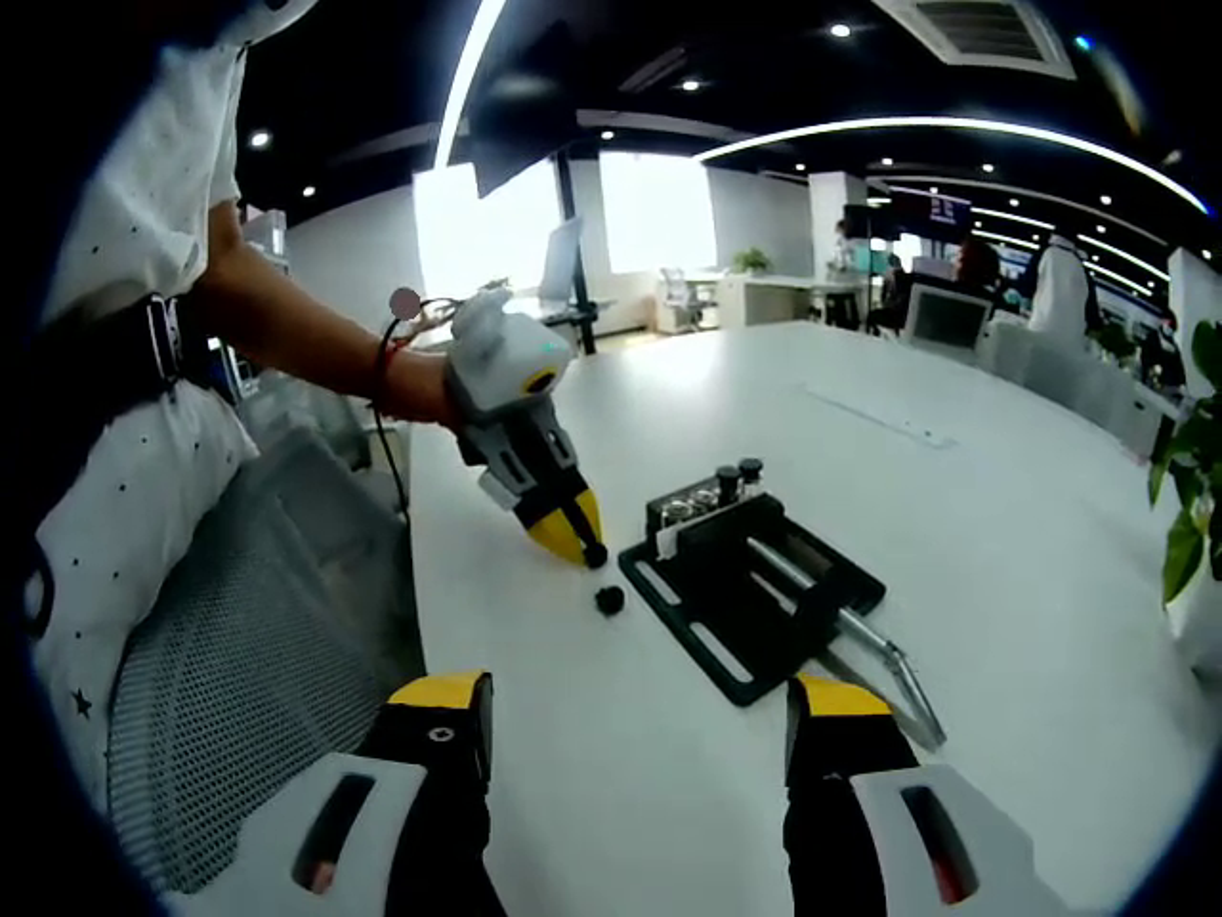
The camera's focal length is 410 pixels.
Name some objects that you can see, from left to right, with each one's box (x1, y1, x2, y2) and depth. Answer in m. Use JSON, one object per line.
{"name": "black knob", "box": [596, 586, 624, 617], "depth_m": 0.263}
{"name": "black tray", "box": [619, 495, 886, 707], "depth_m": 0.252}
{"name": "gray mesh chair", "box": [661, 267, 714, 332], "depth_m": 4.271}
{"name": "black knob", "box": [716, 466, 741, 508], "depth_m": 0.277}
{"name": "white office desk", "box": [716, 273, 815, 329], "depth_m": 3.671}
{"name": "green potted plant", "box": [733, 246, 771, 273], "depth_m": 3.966}
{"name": "black knob", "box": [739, 457, 764, 483], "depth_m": 0.285}
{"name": "silver metal rod", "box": [747, 537, 945, 745], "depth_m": 0.188}
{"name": "white office desk", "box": [810, 273, 882, 323], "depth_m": 3.342}
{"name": "laptop", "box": [901, 279, 993, 363], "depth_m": 1.437}

